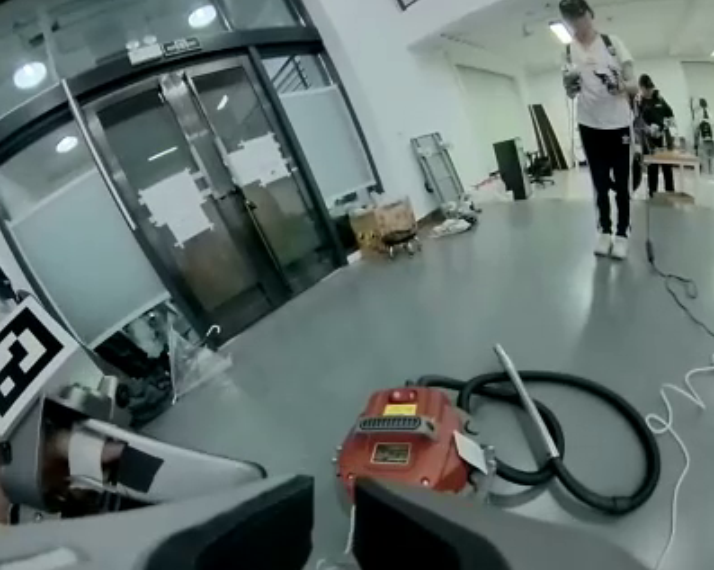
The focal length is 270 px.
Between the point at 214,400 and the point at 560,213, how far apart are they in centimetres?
368.2

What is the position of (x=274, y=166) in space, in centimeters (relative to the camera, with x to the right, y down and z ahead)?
(-77.7, -118.1, 256.6)

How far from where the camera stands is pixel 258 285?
2.500m

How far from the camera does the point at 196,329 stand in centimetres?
212.7

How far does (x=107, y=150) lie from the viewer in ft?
5.412

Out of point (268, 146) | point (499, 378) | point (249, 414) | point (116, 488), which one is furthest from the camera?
point (268, 146)

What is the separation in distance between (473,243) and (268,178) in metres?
2.002

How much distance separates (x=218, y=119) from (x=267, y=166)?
62.8cm

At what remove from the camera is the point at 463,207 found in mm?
3355

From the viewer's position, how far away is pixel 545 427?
68.1 cm

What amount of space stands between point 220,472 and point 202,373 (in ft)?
6.671

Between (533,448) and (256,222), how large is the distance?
2576mm

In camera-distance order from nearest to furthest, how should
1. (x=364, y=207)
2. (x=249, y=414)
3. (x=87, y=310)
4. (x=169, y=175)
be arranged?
1. (x=249, y=414)
2. (x=87, y=310)
3. (x=169, y=175)
4. (x=364, y=207)

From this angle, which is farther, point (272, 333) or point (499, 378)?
point (272, 333)

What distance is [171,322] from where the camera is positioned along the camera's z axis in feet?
7.067

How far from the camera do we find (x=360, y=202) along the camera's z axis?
3271mm

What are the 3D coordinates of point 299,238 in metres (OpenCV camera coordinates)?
(-0.576, -0.486, 2.761)

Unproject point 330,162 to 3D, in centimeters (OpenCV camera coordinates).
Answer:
(-27.8, -136.1, 298.0)

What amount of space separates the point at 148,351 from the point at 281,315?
1.337 m

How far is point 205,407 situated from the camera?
4.624 feet

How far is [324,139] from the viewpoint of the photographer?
2928mm

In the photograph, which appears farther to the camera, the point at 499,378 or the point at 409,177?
the point at 409,177

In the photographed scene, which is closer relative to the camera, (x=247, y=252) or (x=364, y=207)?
(x=247, y=252)
